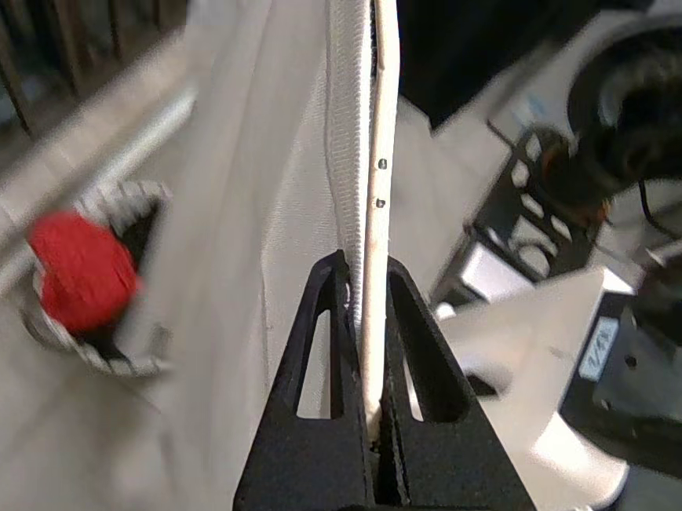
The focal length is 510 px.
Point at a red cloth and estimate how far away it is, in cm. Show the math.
Location: (89, 277)
Opposite edges: (73, 213), (96, 327)
Span in pixels = sqrt((96 - 73)**2 + (327 - 213)**2) = 116 px
Real span ~ 21.3 cm
Distance from the camera = focal length * real span / span in pixels = 510 * 21.3 / 116 = 93.6 cm
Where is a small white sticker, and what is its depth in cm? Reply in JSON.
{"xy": [606, 330], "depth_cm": 30.2}
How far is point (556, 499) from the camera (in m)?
0.308
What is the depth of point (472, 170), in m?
1.667
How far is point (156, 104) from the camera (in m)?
1.161
